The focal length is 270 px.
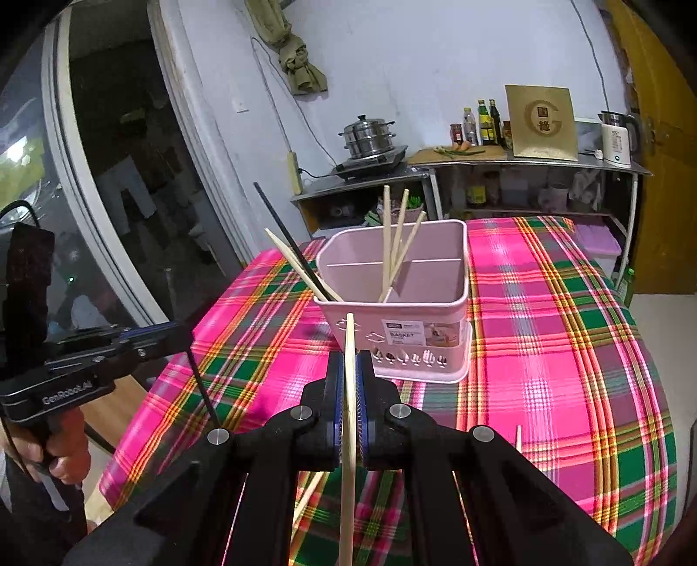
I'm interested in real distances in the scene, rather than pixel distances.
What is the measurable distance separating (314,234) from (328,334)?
122.5 centimetres

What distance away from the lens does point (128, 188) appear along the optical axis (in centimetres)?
178.4

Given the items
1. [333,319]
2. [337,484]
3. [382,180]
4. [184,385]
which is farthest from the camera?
[382,180]

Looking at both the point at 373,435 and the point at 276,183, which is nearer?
the point at 373,435

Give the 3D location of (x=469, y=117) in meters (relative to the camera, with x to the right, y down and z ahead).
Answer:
(0.654, -0.929, 1.093)

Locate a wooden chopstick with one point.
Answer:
[348, 435]

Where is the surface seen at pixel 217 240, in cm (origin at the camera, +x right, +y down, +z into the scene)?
(-95.7, -37.9, 179.3)

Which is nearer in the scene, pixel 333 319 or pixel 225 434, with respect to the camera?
pixel 225 434

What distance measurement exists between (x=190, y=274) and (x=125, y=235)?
91.7 centimetres

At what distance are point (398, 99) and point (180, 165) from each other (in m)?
2.35

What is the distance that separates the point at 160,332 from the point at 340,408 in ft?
0.42

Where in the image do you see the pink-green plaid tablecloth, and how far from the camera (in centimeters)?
(566,348), 22.4 centimeters

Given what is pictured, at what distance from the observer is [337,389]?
0.09m

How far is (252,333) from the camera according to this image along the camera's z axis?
0.44 metres

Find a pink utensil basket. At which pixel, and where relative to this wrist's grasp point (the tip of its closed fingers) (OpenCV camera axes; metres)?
[400,304], offset (0.044, -0.026, 0.090)

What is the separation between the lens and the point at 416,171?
41.43 inches

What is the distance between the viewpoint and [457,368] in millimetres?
252

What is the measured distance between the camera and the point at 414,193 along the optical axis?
3.799 ft

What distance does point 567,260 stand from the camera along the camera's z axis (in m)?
0.33

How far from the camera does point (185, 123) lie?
3.043 feet
